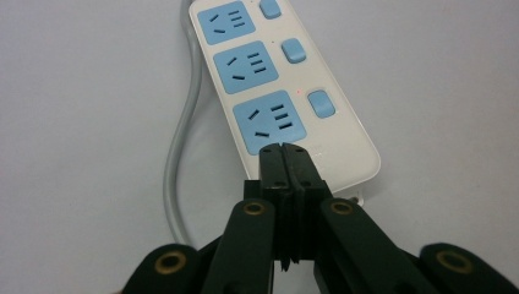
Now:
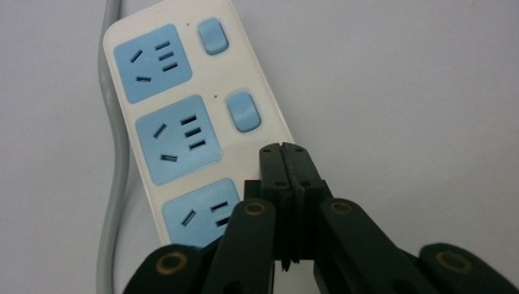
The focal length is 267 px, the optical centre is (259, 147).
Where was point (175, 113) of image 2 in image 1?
[243, 51]
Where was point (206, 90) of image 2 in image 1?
[265, 38]
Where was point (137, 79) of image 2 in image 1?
[214, 31]
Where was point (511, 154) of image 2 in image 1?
[481, 101]
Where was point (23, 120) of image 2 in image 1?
[108, 70]
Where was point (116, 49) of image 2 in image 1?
[199, 13]
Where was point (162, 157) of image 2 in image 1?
[233, 77]
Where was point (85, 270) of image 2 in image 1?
[151, 176]
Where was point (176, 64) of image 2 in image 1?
[244, 23]
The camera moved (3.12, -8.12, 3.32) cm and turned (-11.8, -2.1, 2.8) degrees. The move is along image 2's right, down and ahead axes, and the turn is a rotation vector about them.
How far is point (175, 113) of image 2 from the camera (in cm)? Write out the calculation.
In image 1: (243, 51)
Lens distortion: small
Corrected for the turn = (243, 51) rotated by (11.8, 2.1, -2.8) degrees = (245, -16)
Parallax in y = -16 - 113 = -129 px
Pixels from centre = -16 - 147 = -163 px
Depth = (focal length · move down - pixels from centre · move ahead) / parallax = (267 · (-8.12) - (-163) · 3.32) / (-129) = (-2168.04 - (-541.16)) / (-129) = -1626.88 / (-129) = 12.6 cm
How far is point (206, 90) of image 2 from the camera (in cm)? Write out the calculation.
In image 1: (265, 38)
Lens distortion: small
Corrected for the turn = (265, 38) rotated by (11.8, 2.1, -2.8) degrees = (269, -34)
Parallax in y = -34 - 90 = -124 px
Pixels from centre = -34 - 147 = -181 px
Depth = (focal length · move down - pixels from centre · move ahead) / parallax = (267 · (-8.12) - (-181) · 3.32) / (-124) = (-2168.04 - (-600.92)) / (-124) = -1567.12 / (-124) = 12.6 cm
